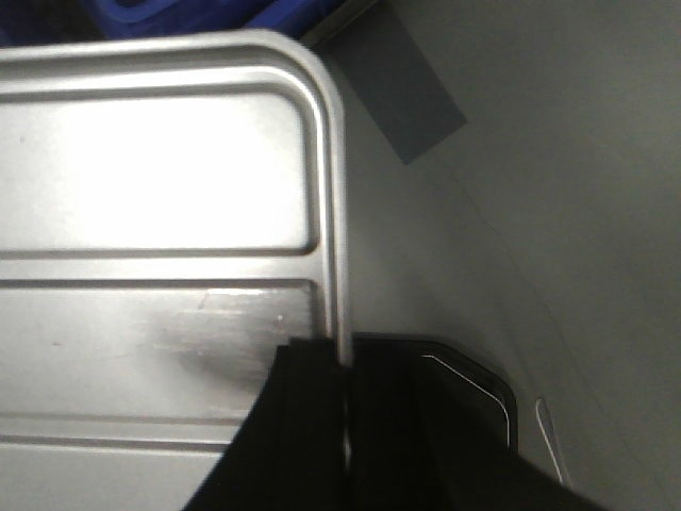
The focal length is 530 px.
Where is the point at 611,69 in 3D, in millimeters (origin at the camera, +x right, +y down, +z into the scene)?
(478, -296, 931)

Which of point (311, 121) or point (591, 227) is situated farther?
point (591, 227)

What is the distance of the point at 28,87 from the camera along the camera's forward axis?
0.122 m

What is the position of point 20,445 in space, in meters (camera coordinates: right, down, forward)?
(-0.087, 0.057, 0.146)

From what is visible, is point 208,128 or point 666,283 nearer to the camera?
point 208,128

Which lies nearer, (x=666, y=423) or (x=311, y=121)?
(x=311, y=121)

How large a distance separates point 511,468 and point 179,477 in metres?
0.105

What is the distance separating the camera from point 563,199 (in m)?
0.951

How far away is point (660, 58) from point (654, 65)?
15mm

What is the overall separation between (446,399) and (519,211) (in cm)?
92.6

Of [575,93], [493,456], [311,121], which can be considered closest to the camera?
[493,456]

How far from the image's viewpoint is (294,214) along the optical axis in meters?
0.123

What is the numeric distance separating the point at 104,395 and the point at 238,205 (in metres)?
0.064

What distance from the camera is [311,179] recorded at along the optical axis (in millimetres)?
121

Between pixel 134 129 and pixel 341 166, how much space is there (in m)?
0.048

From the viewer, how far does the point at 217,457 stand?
141 mm

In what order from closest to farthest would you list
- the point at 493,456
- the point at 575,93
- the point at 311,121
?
the point at 493,456
the point at 311,121
the point at 575,93

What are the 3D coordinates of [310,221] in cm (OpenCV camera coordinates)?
(-0.7, -0.4, 12.3)

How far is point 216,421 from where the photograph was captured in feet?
0.454

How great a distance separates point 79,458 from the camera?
146mm

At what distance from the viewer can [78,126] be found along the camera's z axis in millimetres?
123

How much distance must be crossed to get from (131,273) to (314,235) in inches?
1.83

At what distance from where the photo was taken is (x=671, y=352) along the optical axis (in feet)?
3.068
